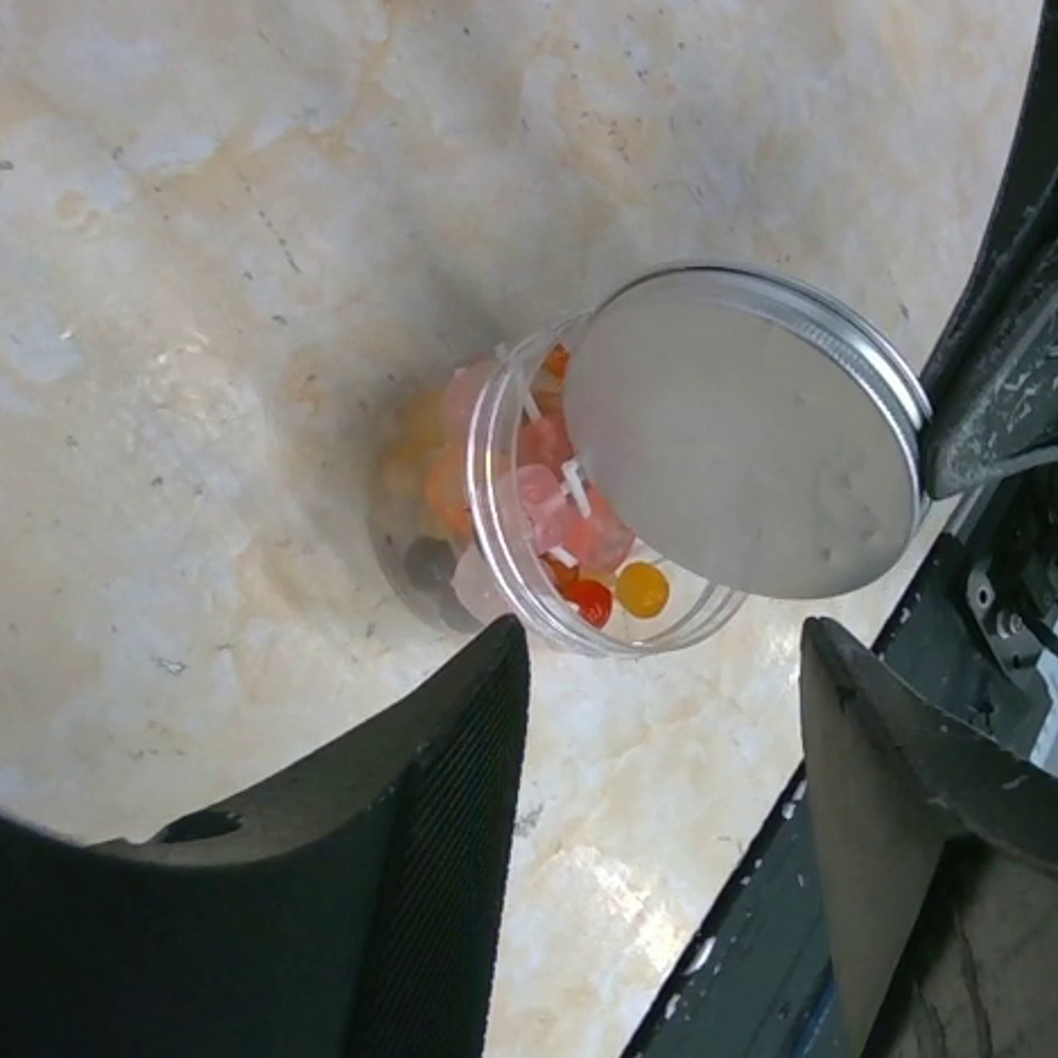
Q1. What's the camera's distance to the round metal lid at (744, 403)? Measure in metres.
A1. Roughly 0.193 metres.

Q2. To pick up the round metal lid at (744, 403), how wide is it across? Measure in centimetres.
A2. Roughly 7.7 centimetres.

